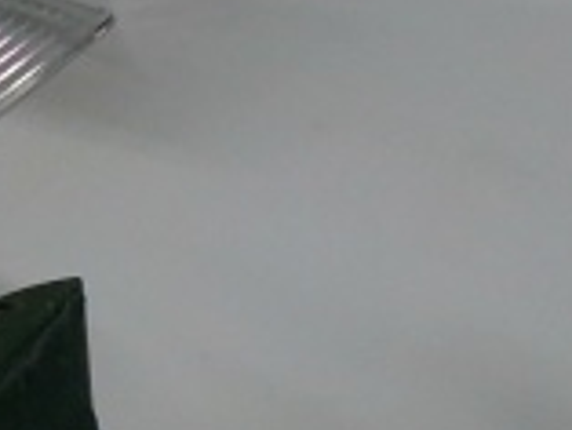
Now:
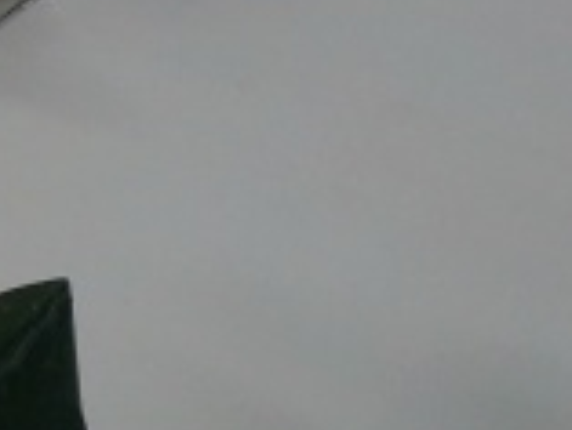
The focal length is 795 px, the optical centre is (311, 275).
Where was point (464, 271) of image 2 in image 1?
[552, 326]
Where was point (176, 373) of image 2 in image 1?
[259, 424]
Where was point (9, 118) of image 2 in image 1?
[86, 152]
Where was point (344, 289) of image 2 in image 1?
[428, 342]
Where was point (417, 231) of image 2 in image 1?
[502, 282]
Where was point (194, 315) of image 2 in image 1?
[276, 364]
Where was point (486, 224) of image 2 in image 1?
out of view
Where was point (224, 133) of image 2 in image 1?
[301, 172]
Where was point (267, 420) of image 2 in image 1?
out of view
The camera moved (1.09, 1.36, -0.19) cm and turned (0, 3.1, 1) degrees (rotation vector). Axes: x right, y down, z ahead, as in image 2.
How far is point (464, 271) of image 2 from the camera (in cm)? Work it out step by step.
Same point in image 1: (552, 326)
Lens distortion: small
Without the rotation = (552, 326) rotated by (0, -3.1, -1) degrees = (507, 321)
Parallax in y = 321 − 271 = 50 px
Pixels from centre = 321 − 275 = 46 px
Depth = (focal length × move down − pixels from centre × move ahead) ÷ parallax = (795 × 1.36 − 46 × (-0.19)) ÷ 50 = (1081.2 − (-8.74)) ÷ 50 = 1089.94 ÷ 50 = 21.8 cm
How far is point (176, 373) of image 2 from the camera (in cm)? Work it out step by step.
Same point in image 1: (259, 424)
Lens distortion: small
Without the rotation = (259, 424) rotated by (0, -3.1, -1) degrees = (218, 426)
Parallax in y = 426 − 373 = 53 px
Pixels from centre = 426 − 275 = 151 px
Depth = (focal length × move down − pixels from centre × move ahead) ÷ parallax = (795 × 1.36 − 151 × (-0.19)) ÷ 53 = (1081.2 − (-28.69)) ÷ 53 = 1109.89 ÷ 53 = 20.9 cm
